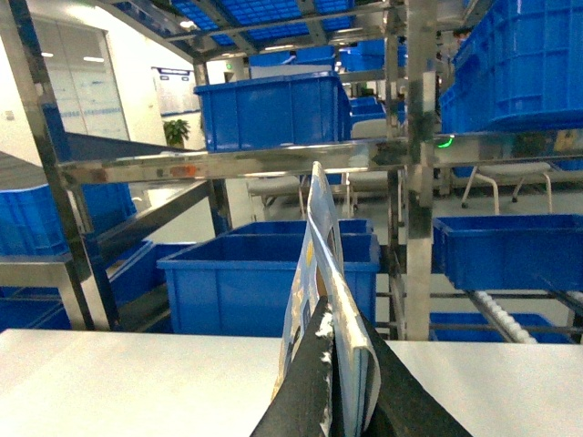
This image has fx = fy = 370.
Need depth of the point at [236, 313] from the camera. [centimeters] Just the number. 77.6
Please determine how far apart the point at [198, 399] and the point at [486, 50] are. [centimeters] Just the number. 68.1
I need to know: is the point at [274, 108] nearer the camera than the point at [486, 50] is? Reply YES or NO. NO
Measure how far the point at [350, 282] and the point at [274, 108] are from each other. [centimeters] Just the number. 44.6
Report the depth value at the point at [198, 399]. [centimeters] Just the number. 56.7
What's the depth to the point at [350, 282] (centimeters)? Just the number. 71.2
